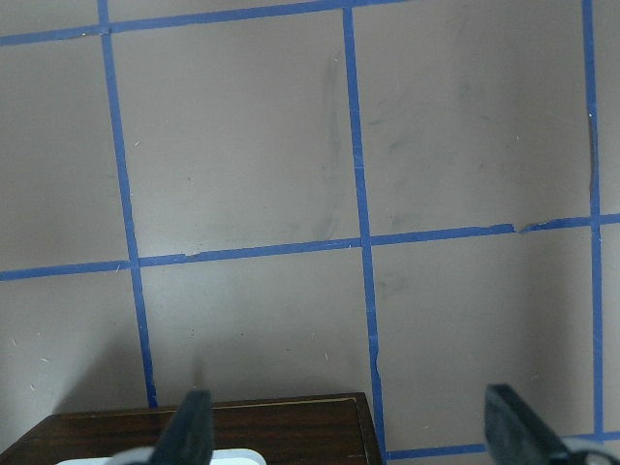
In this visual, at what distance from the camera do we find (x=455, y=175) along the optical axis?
1.514 feet

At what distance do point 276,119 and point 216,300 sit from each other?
0.200m

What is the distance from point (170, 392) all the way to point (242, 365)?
86mm

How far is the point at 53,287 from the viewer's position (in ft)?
1.568

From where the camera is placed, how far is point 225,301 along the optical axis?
477 millimetres

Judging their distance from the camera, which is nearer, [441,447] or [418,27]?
[418,27]

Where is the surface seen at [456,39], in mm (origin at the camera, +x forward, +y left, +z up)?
(448, -141, 191)

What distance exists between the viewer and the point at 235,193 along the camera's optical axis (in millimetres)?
465

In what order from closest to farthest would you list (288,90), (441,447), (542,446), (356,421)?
(542,446), (356,421), (288,90), (441,447)

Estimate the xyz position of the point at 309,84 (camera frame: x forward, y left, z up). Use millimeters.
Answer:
(454, 6, 147)

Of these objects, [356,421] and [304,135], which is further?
[304,135]

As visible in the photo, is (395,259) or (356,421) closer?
(356,421)

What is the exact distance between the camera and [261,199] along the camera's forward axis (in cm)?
46.6

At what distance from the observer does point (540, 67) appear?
0.450 meters

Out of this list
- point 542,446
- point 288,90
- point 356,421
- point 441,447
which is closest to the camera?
point 542,446

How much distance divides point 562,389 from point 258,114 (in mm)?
438

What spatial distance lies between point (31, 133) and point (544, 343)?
583 millimetres

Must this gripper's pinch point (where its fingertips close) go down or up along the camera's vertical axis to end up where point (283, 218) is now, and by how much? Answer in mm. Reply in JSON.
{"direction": "up", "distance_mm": 72}

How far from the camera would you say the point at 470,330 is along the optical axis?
1.567 ft

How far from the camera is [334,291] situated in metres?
0.475

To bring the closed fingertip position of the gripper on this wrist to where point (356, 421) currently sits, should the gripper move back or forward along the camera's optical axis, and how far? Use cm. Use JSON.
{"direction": "forward", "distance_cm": 26.7}

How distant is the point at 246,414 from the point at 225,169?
0.824 ft

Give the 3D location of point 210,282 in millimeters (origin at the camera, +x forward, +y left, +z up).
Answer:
(476, 111, -56)

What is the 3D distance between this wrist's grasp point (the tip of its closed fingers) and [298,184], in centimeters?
32.4

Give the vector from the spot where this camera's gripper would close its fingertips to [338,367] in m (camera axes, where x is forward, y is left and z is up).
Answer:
(0.323, -0.014, -0.089)

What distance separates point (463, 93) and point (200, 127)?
0.270m

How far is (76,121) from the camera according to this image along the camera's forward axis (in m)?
0.459
